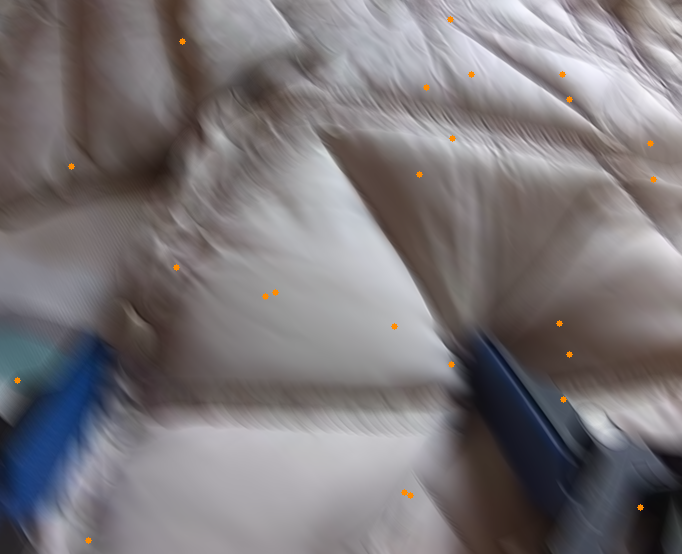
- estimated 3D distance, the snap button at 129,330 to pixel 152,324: 0.6cm
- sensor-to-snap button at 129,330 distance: 9.4cm
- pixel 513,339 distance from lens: 10.5cm
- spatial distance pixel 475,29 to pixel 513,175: 9.5cm
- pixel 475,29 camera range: 15.8cm
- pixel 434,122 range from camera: 11.6cm
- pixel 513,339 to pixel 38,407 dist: 11.1cm
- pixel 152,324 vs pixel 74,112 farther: Pixel 74,112
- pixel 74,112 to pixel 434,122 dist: 12.8cm
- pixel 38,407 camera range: 6.9cm
